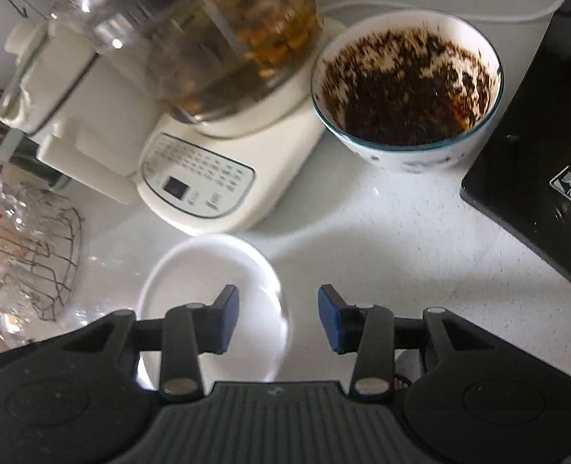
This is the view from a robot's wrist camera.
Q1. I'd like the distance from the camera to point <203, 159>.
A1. Point <203, 159> has a depth from the camera of 25 cm.

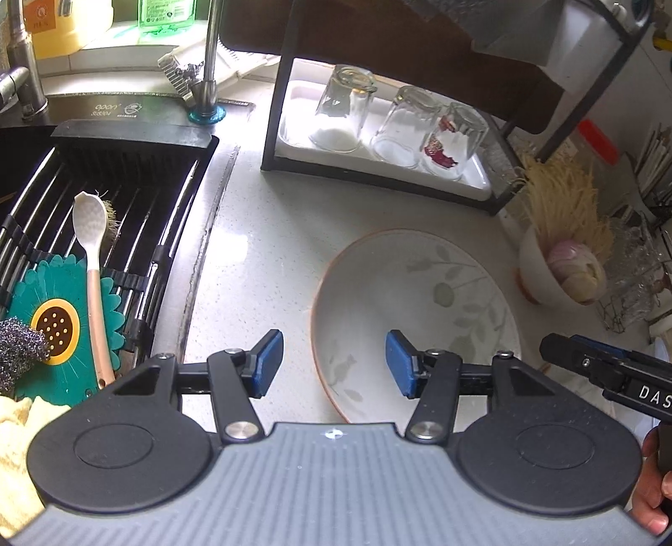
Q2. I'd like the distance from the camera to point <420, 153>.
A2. Point <420, 153> has a depth from the camera of 36 cm.

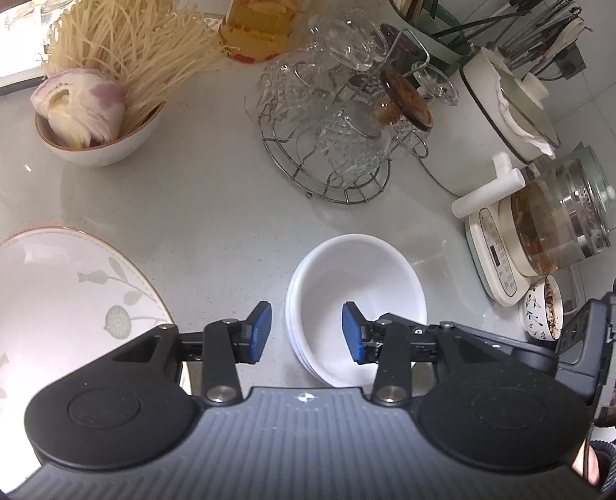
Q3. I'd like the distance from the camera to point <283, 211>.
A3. Point <283, 211> has a depth from the camera of 27 cm.

